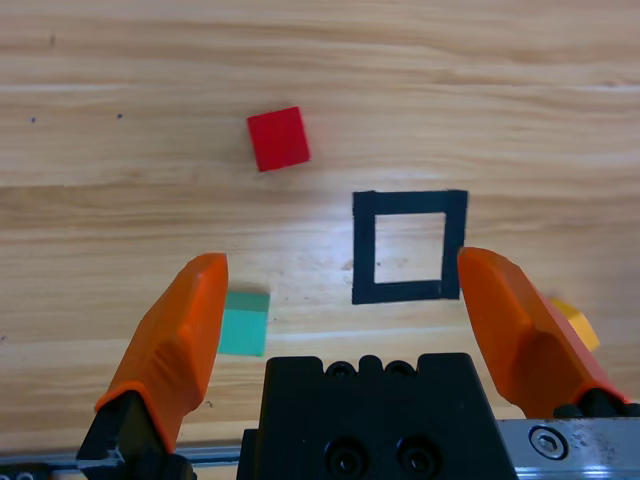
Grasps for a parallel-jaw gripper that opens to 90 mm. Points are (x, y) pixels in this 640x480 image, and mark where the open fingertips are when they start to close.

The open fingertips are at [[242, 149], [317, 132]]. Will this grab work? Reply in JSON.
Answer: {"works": true}

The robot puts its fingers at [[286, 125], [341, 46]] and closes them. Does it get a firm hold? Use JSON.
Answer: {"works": false, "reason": "finger_hits_object"}

